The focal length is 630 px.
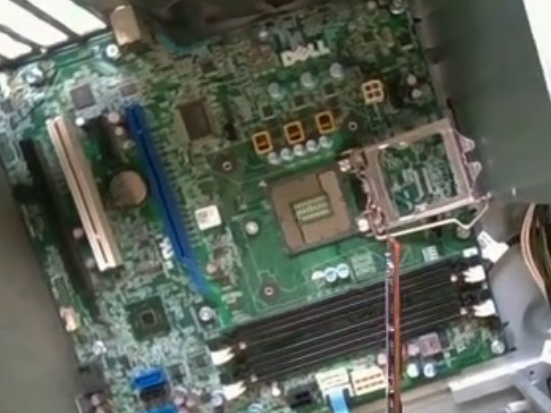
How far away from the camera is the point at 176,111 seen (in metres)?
0.368

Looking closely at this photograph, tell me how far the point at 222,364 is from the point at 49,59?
0.196 m

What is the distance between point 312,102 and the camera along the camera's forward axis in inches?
14.24

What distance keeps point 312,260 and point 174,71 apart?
131 millimetres

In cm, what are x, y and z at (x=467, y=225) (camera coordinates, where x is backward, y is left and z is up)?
(-35.4, -11.2, -1.1)

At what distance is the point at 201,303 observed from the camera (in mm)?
369

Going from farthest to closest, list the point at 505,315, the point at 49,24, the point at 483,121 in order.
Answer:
the point at 505,315, the point at 49,24, the point at 483,121

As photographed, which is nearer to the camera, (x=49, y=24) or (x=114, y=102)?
(x=49, y=24)

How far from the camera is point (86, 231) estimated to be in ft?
1.177

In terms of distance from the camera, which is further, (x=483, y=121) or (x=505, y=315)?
(x=505, y=315)

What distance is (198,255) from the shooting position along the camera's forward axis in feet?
1.212

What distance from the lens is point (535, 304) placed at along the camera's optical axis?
1.190ft

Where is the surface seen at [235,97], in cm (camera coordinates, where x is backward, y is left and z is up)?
(-36.5, 2.2, 6.1)

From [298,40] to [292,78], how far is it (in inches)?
0.83

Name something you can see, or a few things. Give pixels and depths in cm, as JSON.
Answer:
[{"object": "green motherboard", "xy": [239, 260], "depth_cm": 36.7}]

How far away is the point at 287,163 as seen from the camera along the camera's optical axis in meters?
0.363

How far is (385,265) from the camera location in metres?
0.360

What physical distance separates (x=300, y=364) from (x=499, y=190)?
15.0 centimetres
